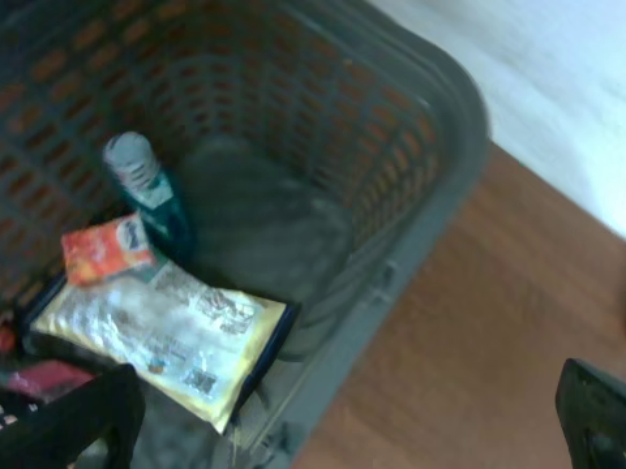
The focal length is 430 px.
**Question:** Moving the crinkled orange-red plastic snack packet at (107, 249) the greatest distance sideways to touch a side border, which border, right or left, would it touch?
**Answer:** right

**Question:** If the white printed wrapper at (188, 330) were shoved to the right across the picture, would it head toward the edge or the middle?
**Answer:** the middle

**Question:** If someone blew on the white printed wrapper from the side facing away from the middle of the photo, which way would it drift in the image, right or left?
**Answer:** right

